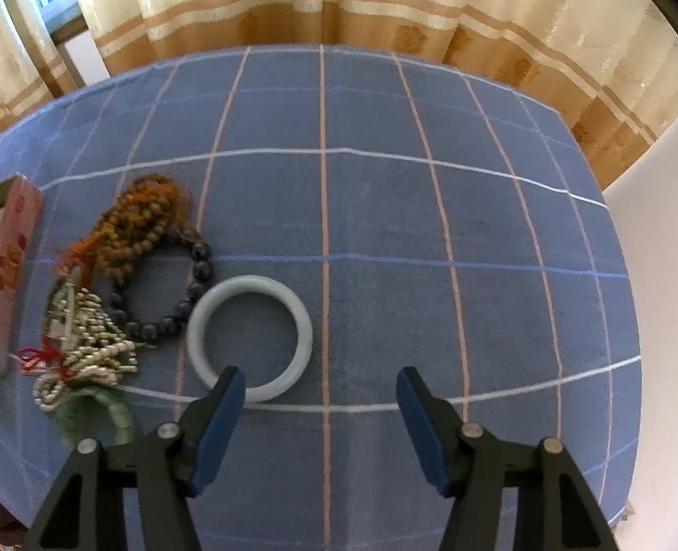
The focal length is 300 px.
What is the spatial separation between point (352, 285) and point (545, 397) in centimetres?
16.8

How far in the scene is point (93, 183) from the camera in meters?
0.197

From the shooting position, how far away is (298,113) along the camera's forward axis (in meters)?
0.235

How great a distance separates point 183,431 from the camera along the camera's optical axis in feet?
0.215

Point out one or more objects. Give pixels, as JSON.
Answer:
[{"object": "pale bangle", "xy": [249, 336]}, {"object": "curtains", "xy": [326, 4]}]

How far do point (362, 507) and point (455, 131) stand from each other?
0.314m

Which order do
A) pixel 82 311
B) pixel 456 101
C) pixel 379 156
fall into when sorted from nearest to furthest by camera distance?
pixel 82 311
pixel 379 156
pixel 456 101

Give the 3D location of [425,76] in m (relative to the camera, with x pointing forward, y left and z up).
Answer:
(0.282, -0.105, 0.235)

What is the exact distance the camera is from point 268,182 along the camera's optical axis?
205 millimetres

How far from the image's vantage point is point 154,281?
17.3 centimetres

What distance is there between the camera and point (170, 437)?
62 millimetres

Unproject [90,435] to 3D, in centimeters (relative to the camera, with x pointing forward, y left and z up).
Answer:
(12.7, 17.0, -10.8)

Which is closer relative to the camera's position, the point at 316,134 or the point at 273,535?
the point at 273,535

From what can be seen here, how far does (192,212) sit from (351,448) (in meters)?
0.189

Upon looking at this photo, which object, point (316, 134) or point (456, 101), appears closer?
point (316, 134)

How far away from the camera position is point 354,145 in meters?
0.225

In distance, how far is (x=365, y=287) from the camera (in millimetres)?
183

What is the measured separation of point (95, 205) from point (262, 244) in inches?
6.61
